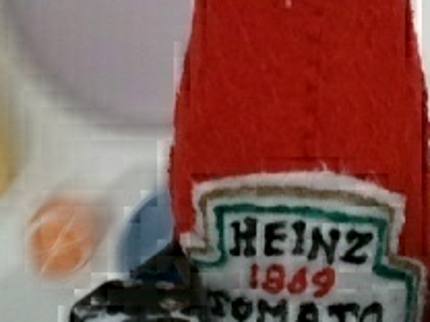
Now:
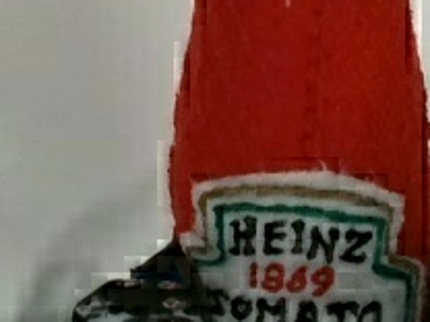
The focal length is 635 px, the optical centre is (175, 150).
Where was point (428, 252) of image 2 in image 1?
on the gripper
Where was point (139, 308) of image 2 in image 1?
on the gripper
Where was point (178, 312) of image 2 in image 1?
on the gripper
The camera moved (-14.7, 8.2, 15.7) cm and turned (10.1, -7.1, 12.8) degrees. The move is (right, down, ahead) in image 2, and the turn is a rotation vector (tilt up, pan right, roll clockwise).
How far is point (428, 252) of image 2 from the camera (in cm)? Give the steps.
In image 1: it moves with the camera, so can't triangulate
Depth by eye ≈ 14.1 cm
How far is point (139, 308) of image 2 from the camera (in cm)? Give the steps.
In image 1: it moves with the camera, so can't triangulate
Depth by eye ≈ 12.2 cm
